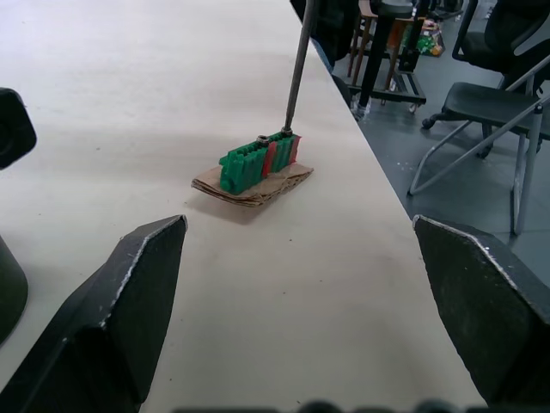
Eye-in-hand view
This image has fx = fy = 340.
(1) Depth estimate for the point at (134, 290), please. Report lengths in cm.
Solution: 6.5
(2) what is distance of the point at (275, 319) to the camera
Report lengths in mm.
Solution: 98
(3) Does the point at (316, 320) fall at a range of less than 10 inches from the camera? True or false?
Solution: true
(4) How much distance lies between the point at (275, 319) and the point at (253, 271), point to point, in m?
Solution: 0.019
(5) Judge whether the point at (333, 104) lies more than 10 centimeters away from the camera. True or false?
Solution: true
